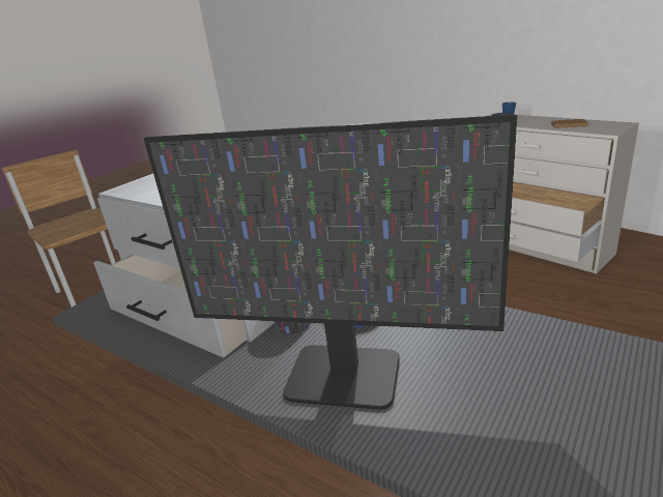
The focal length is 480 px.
**Question:** Which has the lower depth value, the monitor at (x=344, y=235) or pixel (x=85, y=357)?
[A] pixel (x=85, y=357) [B] the monitor at (x=344, y=235)
**Answer:** [B]

**Question:** What is the depth value of pixel (x=309, y=330)?
[A] 114 cm [B] 57 cm [C] 29 cm
**Answer:** [A]

**Question:** farther from camera: pixel (x=143, y=450) or pixel (x=79, y=305)?
[A] pixel (x=79, y=305) [B] pixel (x=143, y=450)
**Answer:** [B]

**Question:** Tell me if pixel (x=443, y=300) is beyond 140 cm from the camera.
[A] No [B] Yes
**Answer:** [A]

**Question:** Estimate the distance from the camera to pixel (x=176, y=275).
[A] 53 cm [B] 145 cm [C] 88 cm [D] 240 cm
**Answer:** [B]

**Question:** Estimate how far from the lens pixel (x=283, y=331) is.
[A] 65 cm [B] 38 cm [C] 113 cm
**Answer:** [C]

**Question:** The monitor at (x=344, y=235) is how far from pixel (x=85, y=357)?
[A] 214 cm [B] 48 cm [C] 452 cm [D] 102 cm
**Answer:** [A]

